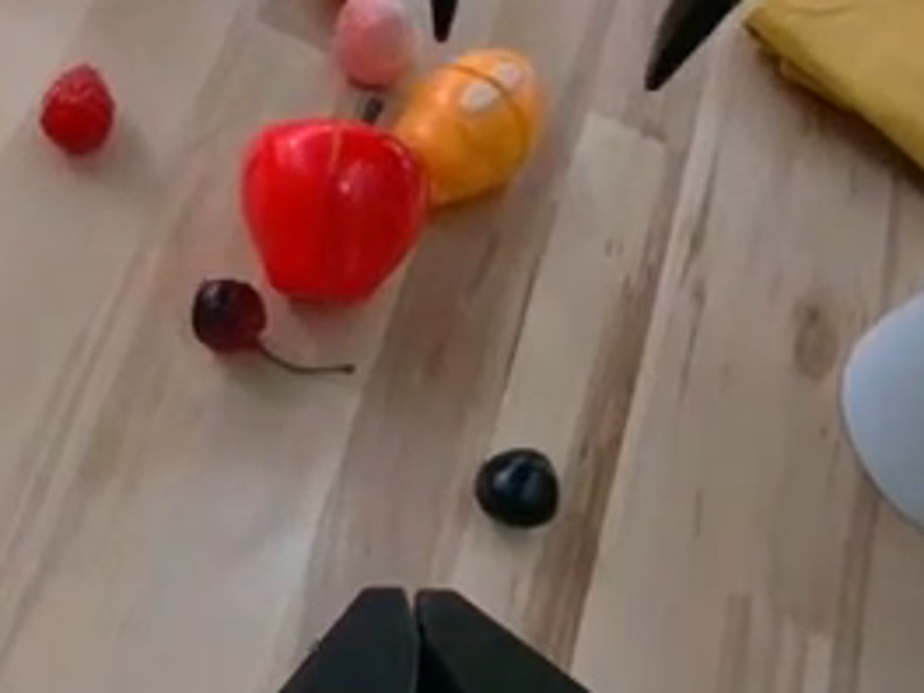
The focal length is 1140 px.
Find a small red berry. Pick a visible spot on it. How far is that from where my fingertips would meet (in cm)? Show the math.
Where the fingertips would meet: pixel (430, 648), depth ≈ 11.0 cm
Small red berry: pixel (78, 110), depth ≈ 35.0 cm
Ahead = object depth - fingertip depth = 35.0 - 11.0 = 24.0 cm
Right of the fingertips ≈ -8.6 cm
Down from the fingertips ≈ -12.4 cm
Total distance = √(ahead² + right² + down²) = √(24.0² + (-8.6)² + (-12.4)²) = 28.3 cm
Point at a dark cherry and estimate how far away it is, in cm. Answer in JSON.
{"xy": [232, 313], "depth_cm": 33.9}
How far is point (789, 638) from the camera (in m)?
0.370
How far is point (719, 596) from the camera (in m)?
0.369
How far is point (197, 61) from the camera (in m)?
0.391
